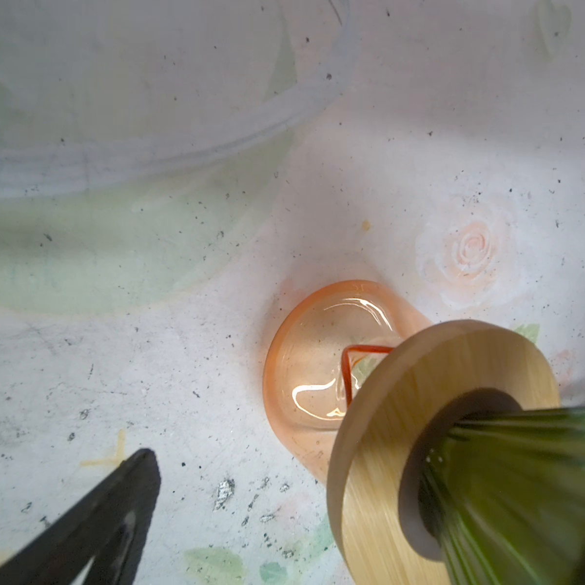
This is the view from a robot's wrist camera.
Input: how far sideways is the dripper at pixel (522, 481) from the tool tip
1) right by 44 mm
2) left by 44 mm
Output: 1) right by 44 mm
